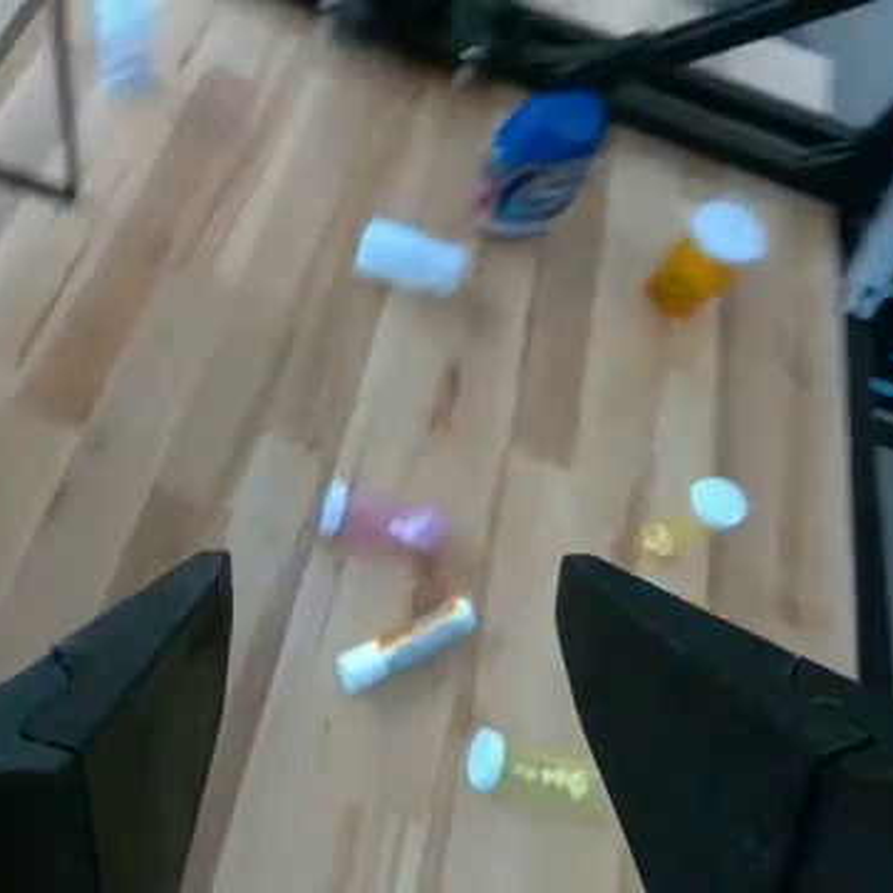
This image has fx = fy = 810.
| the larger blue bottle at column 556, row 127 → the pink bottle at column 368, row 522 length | 252 mm. |
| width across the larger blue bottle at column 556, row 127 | 61 mm. |
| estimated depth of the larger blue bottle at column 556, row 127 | 461 mm. |
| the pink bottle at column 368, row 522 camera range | 425 mm. |
